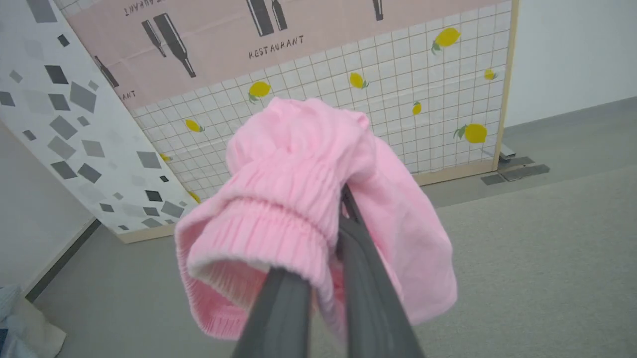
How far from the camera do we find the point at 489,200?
1.491ft

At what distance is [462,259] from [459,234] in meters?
0.05

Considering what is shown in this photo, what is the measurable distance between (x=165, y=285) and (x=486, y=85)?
143.3cm

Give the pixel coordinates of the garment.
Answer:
(293, 198)

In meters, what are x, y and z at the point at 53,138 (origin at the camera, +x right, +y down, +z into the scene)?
(-1.024, -0.118, 0.900)

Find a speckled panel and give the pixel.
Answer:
(64, 109)

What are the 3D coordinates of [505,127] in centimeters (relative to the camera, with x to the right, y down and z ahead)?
(84.4, -19.0, 106.3)

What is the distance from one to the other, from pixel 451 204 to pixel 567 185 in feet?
1.64

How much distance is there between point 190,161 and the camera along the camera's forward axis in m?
0.96

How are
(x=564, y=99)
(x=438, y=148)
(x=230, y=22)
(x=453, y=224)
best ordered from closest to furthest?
1. (x=453, y=224)
2. (x=230, y=22)
3. (x=438, y=148)
4. (x=564, y=99)

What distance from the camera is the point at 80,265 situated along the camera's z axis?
1.26m

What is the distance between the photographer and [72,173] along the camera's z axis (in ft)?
3.27

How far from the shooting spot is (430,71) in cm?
76.2

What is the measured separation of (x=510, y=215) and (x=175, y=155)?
104.5cm

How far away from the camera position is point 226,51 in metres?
0.73

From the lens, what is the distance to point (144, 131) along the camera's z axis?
0.88 m

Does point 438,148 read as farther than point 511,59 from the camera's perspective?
Yes

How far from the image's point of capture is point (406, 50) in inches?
28.61

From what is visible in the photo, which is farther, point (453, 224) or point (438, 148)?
point (438, 148)
